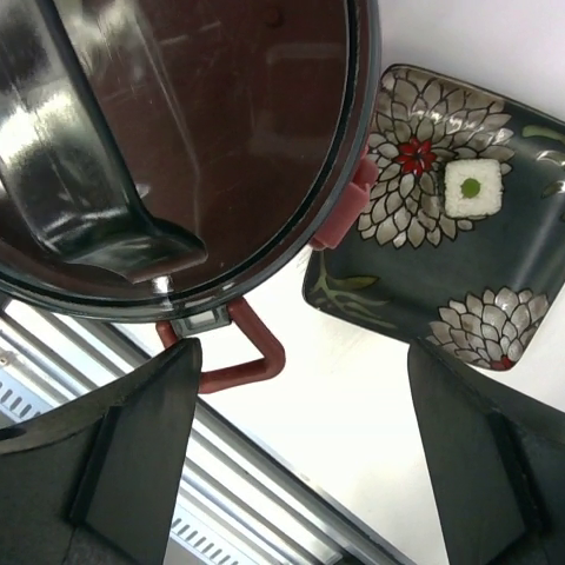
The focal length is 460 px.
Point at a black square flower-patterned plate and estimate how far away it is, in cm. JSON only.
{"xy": [470, 285], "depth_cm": 37.6}
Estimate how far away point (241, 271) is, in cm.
13.6
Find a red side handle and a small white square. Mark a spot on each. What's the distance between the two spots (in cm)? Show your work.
Red side handle: pixel (260, 370), depth ~ 14.9 cm
Small white square: pixel (472, 179), depth ~ 33.0 cm
Difference in the image plane ~ 16.9 cm
Depth difference = 33.0 - 14.9 = 18.1 cm
Total distance = sqrt(difference in the image plane**2 + depth difference**2) = sqrt(16.9**2 + 18.1**2) = 24.8 cm
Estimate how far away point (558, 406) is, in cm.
41.8
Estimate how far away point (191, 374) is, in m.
0.138
